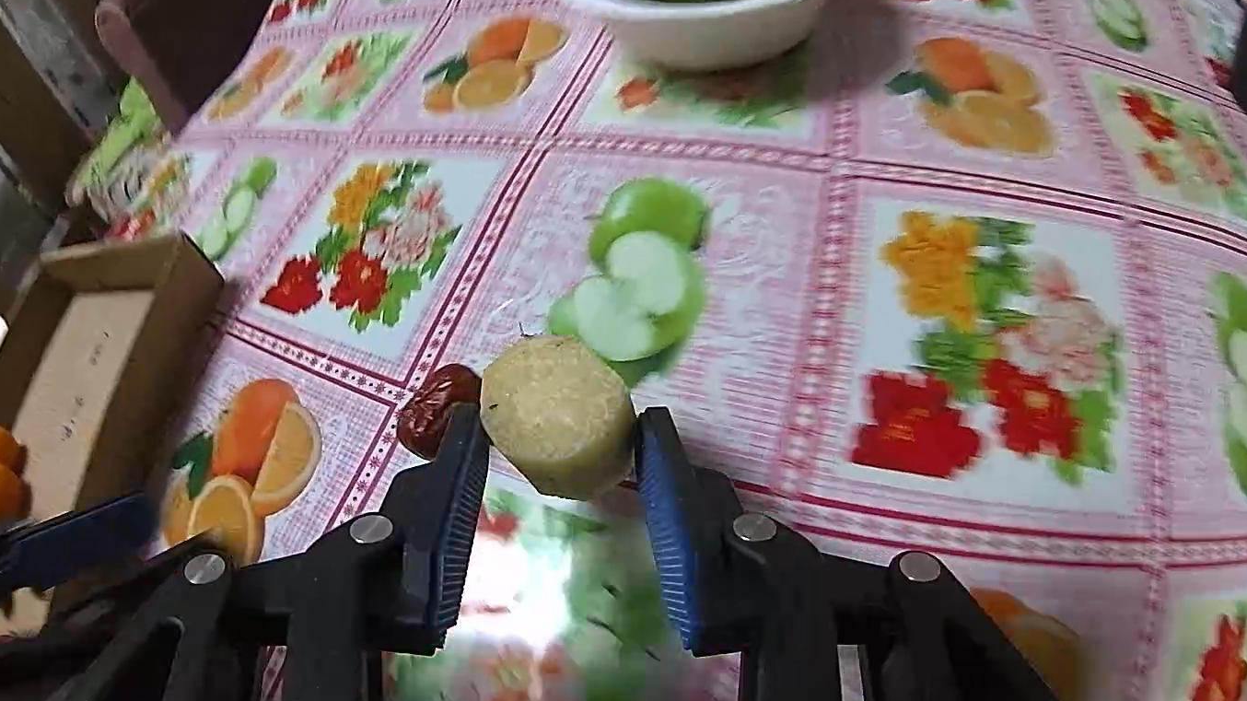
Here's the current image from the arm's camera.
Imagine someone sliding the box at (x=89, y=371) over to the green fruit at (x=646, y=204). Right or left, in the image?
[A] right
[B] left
[A]
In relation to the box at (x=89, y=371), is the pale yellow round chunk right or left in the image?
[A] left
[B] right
[B]
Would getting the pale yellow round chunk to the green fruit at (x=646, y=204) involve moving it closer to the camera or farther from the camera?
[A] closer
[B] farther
[B]
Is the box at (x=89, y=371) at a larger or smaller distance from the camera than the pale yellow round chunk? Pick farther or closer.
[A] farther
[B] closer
[A]
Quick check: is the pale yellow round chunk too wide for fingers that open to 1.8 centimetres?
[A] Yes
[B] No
[A]
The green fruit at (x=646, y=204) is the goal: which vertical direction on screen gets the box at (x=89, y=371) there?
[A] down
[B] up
[B]
